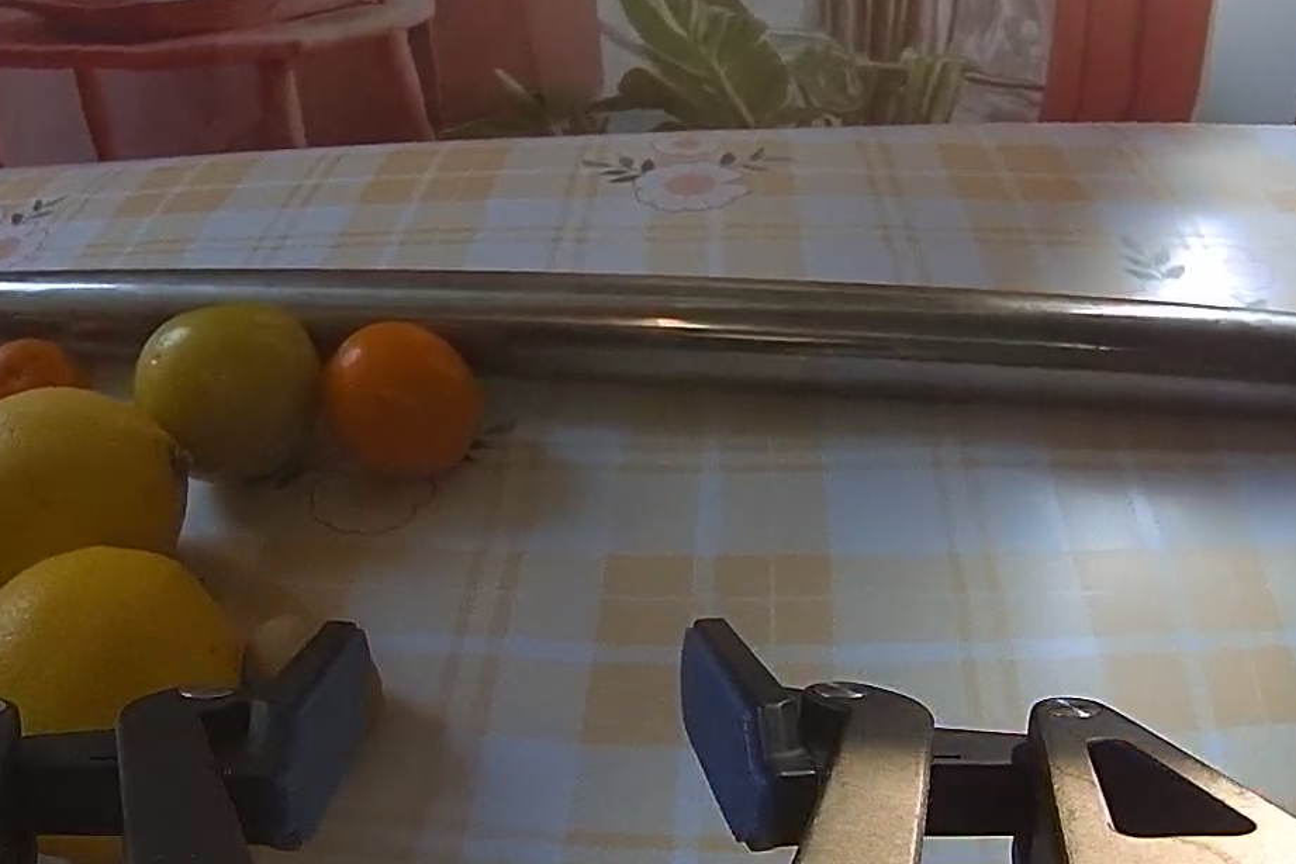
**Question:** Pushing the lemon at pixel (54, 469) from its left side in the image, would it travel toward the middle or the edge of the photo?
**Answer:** The middle.

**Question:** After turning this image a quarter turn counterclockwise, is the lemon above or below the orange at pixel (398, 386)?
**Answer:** Below.

